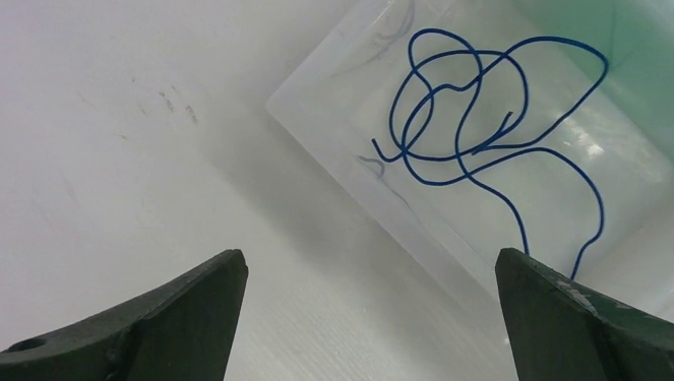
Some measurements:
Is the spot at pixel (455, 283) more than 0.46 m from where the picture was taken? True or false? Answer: False
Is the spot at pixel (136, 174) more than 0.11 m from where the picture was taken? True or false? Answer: True
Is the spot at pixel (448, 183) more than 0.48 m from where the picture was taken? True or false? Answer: False
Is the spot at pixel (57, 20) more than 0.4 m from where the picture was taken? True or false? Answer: False
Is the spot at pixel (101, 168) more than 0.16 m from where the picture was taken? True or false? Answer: True
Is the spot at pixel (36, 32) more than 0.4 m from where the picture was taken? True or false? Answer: False
